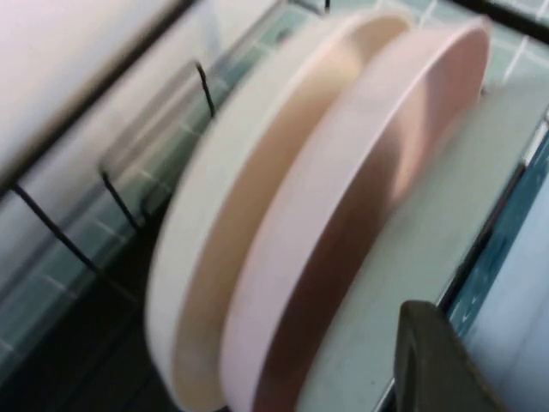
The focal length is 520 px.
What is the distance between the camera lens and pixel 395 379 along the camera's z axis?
0.383 ft

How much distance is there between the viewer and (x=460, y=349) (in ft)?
0.305

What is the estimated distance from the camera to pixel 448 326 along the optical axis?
0.101 metres
